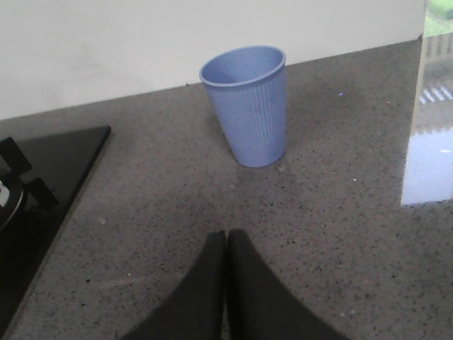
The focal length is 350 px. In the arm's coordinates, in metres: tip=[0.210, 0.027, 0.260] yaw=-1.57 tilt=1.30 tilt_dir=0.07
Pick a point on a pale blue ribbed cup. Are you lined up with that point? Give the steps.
Pale blue ribbed cup: at (252, 65)
Going straight down, the gripper lands: below the picture
Error right in the picture ≈ 0.018 m
Error up in the picture ≈ 0.260 m
Picture right, in the arm's axes = (cos(yaw), sin(yaw)) = (cos(-1.57), sin(-1.57)) = (0.001, -1.000)
Picture up, in the arm's axes = (-sin(yaw), cos(yaw)) = (1.000, 0.001)
Move = error right × picture right + error up × picture up = 0.018 × (0.001, -1.000) + 0.260 × (1.000, 0.001) = (0.260, -0.018) m
Target = tip + move = (0.210, 0.027) + (0.260, -0.018) = (0.470, 0.009) m
Length of the move = √(0.260² + (-0.018)²) = 0.261 m
Lined up (within 0.02 m)? 0.261 ≥ 0.02, so no
